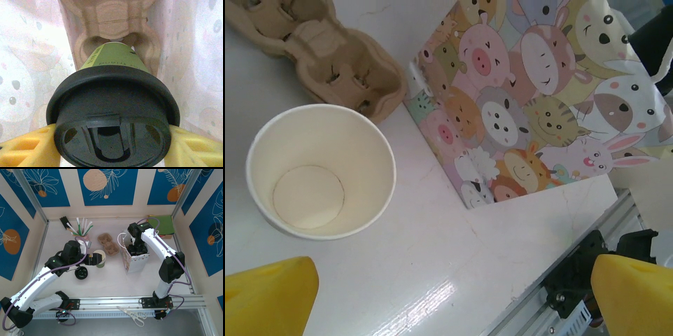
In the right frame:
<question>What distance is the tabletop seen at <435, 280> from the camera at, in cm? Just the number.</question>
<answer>34.3</answer>
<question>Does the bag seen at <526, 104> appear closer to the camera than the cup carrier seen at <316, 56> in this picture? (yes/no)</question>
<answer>Yes</answer>
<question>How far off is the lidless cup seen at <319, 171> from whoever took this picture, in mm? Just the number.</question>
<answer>267</answer>
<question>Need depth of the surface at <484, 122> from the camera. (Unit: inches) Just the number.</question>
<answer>11.4</answer>
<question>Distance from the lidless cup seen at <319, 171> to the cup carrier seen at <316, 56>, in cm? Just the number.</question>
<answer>12.1</answer>
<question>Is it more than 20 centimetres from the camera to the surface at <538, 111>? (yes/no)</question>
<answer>Yes</answer>
